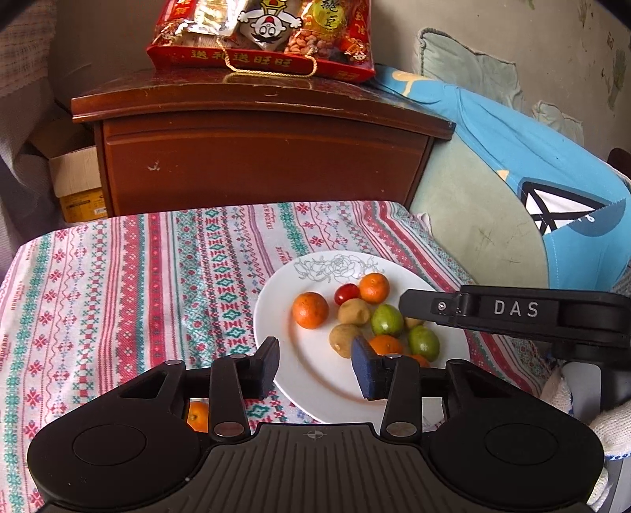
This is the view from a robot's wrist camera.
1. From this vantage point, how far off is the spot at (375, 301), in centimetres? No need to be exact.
28
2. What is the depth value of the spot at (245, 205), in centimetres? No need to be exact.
36
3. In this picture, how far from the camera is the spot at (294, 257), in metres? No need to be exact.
0.33
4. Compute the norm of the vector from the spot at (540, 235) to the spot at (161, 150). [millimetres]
438
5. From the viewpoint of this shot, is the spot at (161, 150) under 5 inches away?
No.
